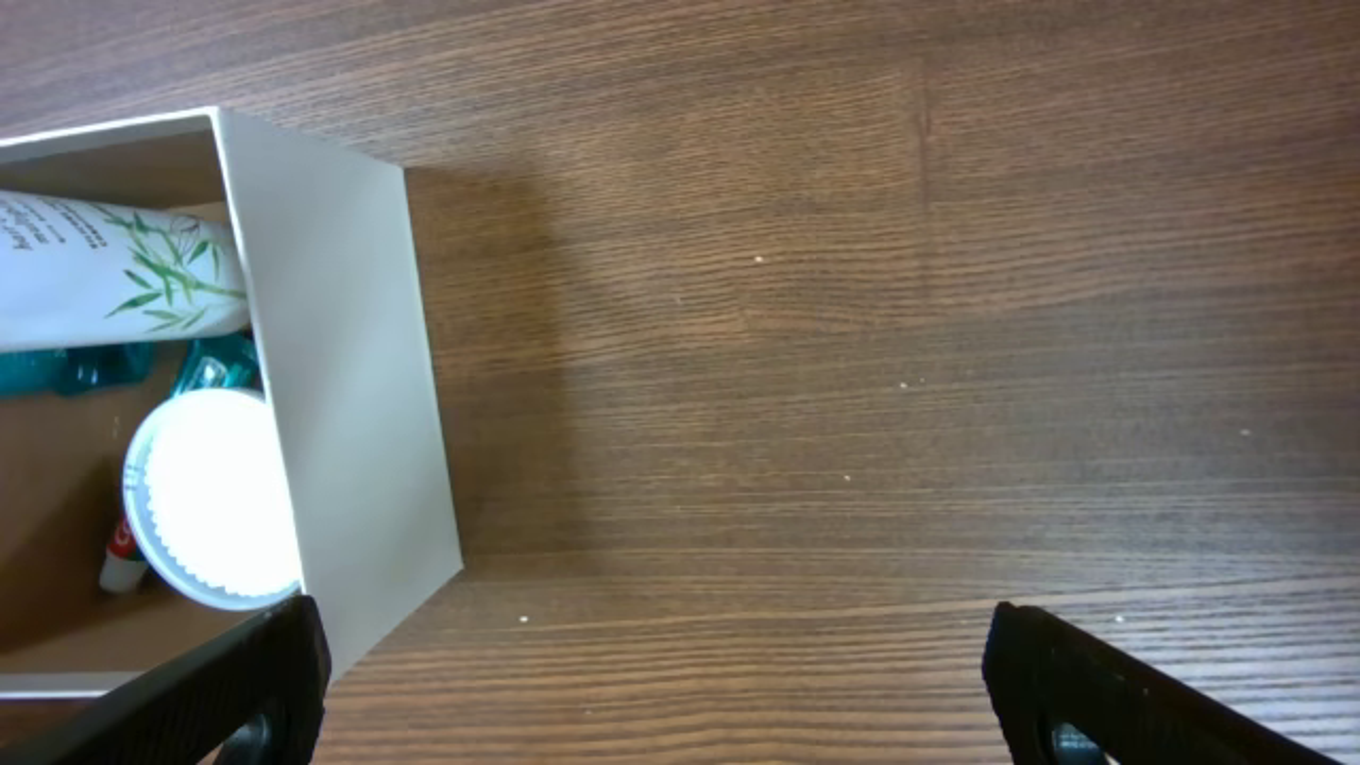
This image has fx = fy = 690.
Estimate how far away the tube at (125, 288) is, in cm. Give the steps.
Physical size ≈ 4.7 cm
Opposite edges: (125, 207), (125, 343)
Size in pixels = 343 − 207 = 136 px
Depth = focal length × physical size / size in pixels = 690 × 4.7 / 136 = 23.8 cm
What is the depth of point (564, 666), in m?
0.320
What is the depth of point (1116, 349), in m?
0.268
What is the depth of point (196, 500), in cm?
24.5
